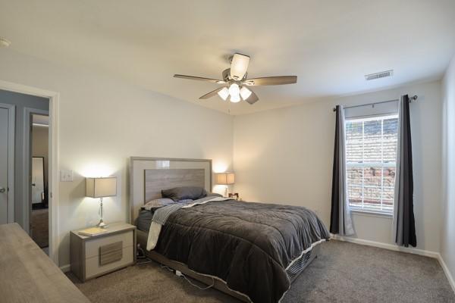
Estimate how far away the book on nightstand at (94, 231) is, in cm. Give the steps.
Edge pixels: (79, 234), (106, 228)
True size ≈ 33.3 cm
Apparent size = sqrt((106 - 79)^2 + (234 - 228)^2) = 28 px
Focal length ≈ 240 px
Depth = focal length * true size / apparent size = 240 * 33.3 / 28 = 285.4 cm
